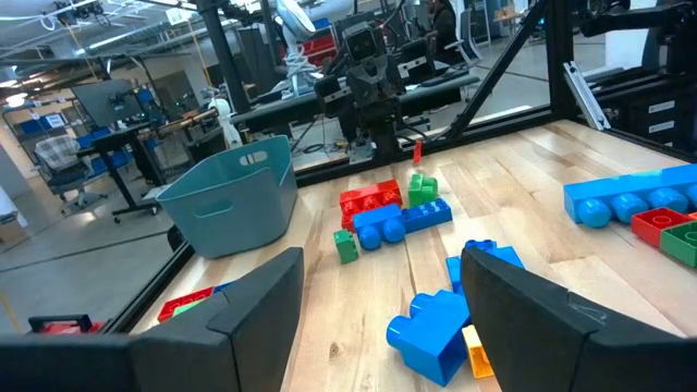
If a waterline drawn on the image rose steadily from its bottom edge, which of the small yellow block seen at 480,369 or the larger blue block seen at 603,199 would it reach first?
the small yellow block
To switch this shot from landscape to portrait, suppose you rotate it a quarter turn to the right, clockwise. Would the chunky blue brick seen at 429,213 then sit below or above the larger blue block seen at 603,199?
above
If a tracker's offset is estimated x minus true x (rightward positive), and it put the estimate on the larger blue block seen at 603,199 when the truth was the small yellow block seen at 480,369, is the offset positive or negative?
positive
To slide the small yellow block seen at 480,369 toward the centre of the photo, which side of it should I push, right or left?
right
